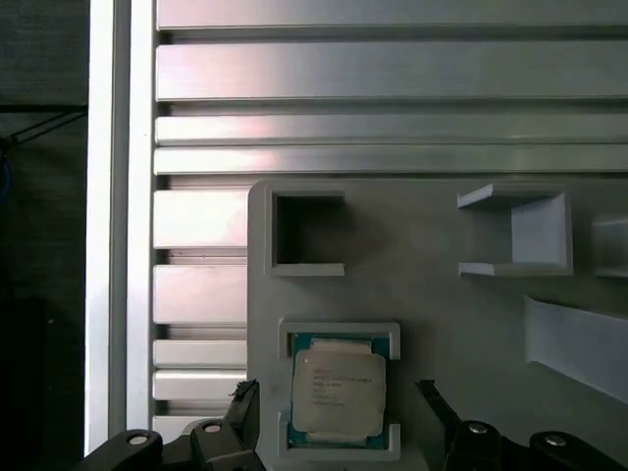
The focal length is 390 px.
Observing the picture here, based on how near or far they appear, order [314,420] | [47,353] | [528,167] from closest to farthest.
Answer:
[314,420] → [528,167] → [47,353]

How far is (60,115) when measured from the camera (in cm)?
96.8

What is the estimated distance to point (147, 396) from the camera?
20.5 cm

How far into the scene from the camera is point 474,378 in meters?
0.196

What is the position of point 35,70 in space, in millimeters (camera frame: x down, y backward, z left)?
(-484, -1101, 790)

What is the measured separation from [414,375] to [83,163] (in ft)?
3.762

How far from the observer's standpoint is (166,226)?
0.208 metres

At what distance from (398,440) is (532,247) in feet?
0.360

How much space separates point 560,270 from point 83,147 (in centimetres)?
120.4

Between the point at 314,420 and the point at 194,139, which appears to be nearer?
the point at 314,420

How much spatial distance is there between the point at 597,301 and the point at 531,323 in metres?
0.037

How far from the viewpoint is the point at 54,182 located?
3.516ft

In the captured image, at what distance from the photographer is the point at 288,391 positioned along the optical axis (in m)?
0.194

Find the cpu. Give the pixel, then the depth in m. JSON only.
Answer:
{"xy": [339, 392], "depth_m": 0.181}

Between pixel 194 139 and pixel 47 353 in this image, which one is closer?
pixel 194 139

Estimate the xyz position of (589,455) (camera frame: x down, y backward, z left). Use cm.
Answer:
(5.3, -9.4, -6.8)

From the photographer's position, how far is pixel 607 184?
199 mm

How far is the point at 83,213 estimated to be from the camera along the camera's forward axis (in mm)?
1065
